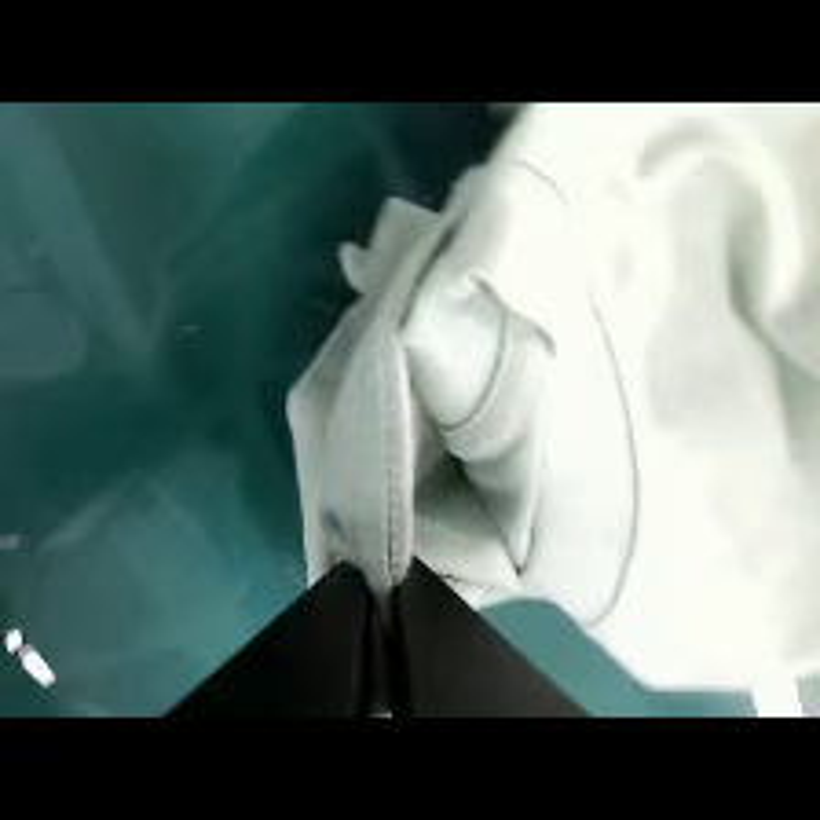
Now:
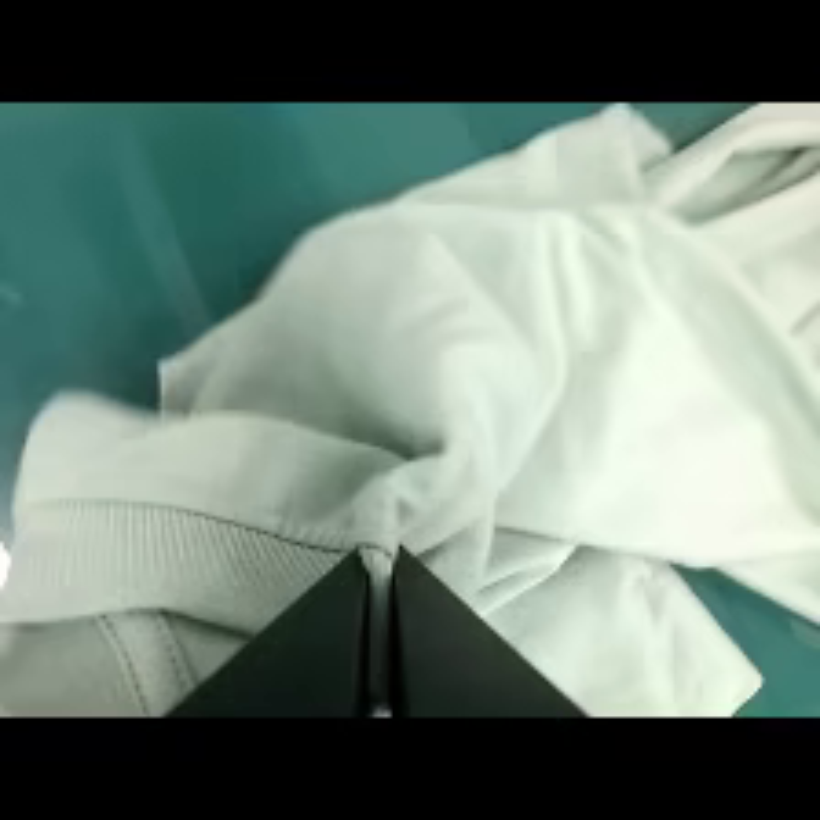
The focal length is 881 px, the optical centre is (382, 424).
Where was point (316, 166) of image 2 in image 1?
out of view
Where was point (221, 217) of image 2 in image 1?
out of view
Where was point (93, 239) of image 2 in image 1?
out of view
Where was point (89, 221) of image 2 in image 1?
out of view
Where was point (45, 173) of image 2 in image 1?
out of view
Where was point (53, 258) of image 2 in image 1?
out of view
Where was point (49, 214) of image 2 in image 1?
out of view
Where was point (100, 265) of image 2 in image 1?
out of view
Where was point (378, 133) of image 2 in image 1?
out of view
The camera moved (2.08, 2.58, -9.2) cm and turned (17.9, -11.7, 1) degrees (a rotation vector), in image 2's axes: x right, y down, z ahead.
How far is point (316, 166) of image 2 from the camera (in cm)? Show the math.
In image 1: out of view, so can't triangulate
Estimated depth ≈ 32.8 cm
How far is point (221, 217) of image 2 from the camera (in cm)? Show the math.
In image 1: out of view, so can't triangulate
Estimated depth ≈ 31.7 cm
